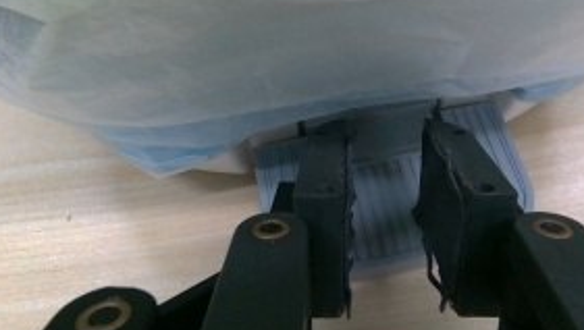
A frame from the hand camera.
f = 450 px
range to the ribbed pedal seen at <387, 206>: 10.6 centimeters
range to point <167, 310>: 6.6 centimeters
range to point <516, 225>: 6.6 centimeters
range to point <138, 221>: 13.4 centimeters
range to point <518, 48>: 8.4 centimeters
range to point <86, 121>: 9.3 centimeters
